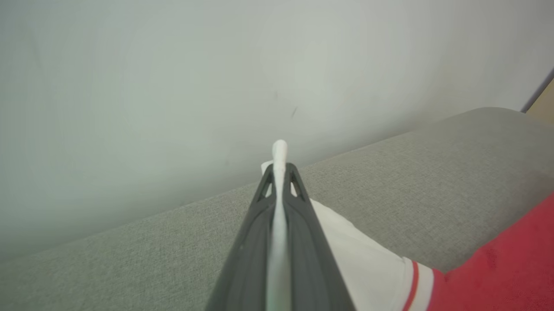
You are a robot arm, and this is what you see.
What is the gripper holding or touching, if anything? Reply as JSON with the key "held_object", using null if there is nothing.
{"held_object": "slim white stick-like item"}
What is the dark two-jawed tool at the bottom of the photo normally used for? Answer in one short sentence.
It is used for grasping and holding things.
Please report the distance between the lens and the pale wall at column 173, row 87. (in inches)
9.5 inches
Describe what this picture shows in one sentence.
A dark gripper with a slim white item at its jaws points toward a grey fabric surface against a pale wall, with white and red material at the lower right.
